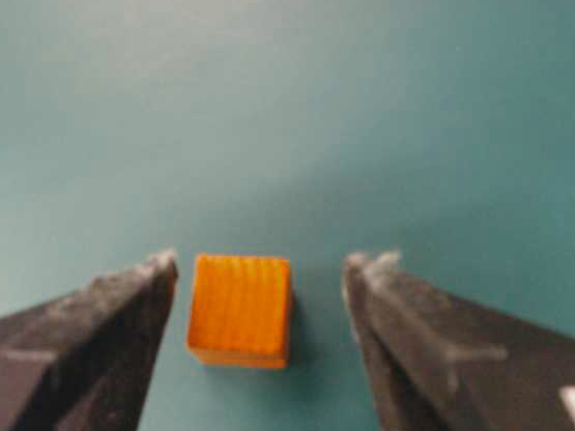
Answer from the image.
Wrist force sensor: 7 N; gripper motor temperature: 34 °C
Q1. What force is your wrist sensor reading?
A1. 7 N

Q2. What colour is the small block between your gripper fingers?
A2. The block is orange.

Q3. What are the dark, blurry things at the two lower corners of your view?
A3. My gripper's fingers

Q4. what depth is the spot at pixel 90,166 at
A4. Around 18.5 cm.

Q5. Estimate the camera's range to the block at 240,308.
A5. That's 13.9 cm.

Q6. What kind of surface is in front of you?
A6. It is a smooth, plain teal surface.

